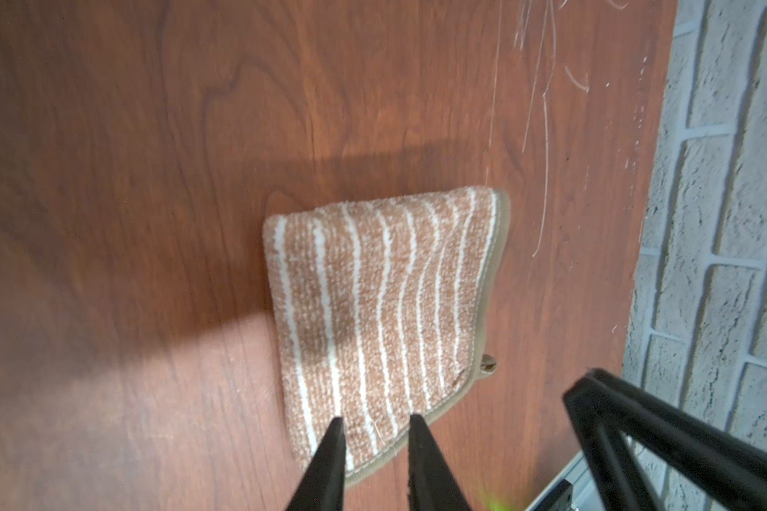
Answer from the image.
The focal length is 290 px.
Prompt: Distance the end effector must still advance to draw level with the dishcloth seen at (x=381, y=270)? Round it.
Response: 2 inches along the approach axis.

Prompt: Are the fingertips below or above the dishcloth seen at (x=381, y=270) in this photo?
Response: The fingertips appear below the dishcloth seen at (x=381, y=270) in the photo.

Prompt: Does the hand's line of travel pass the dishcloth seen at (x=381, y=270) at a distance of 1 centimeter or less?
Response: No

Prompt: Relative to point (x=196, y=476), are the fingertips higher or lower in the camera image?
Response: In the camera image, the fingertips appear higher than point (x=196, y=476).

